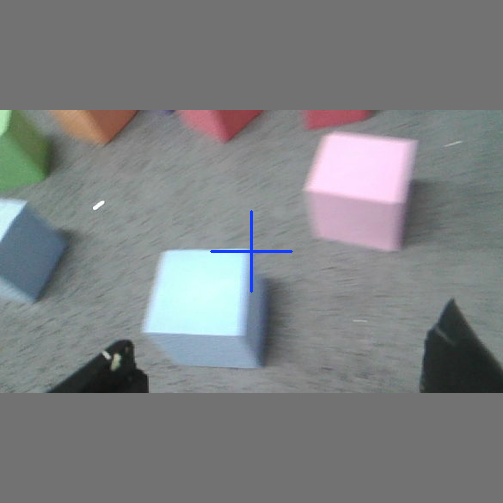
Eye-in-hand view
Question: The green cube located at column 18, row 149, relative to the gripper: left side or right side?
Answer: The green cube located at column 18, row 149? left.

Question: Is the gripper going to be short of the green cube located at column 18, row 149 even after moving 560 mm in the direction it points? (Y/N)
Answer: N

